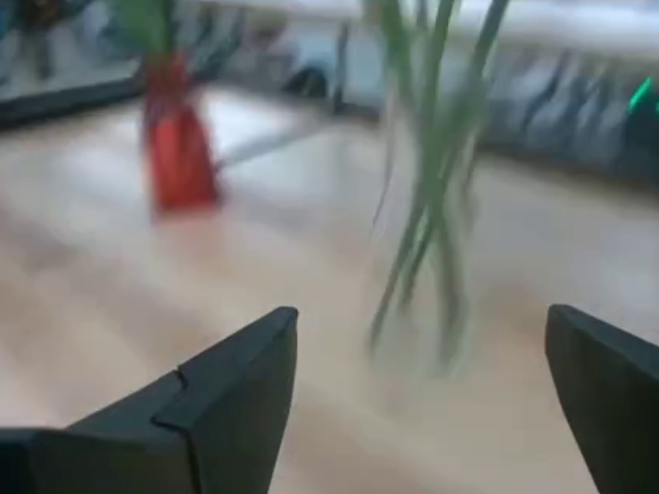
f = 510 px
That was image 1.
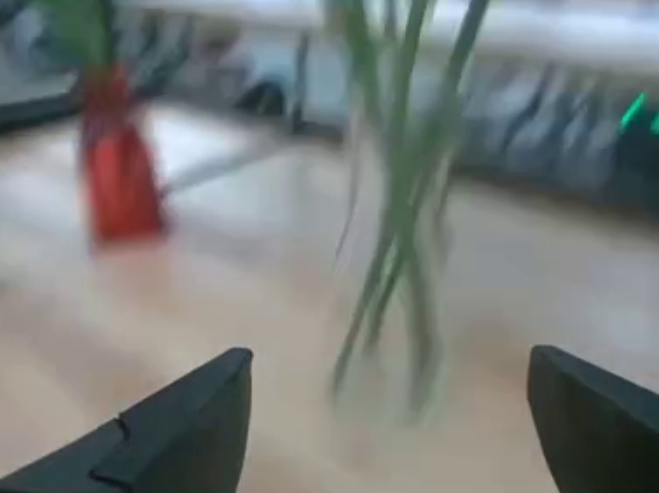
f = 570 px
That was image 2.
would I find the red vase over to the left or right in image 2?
left
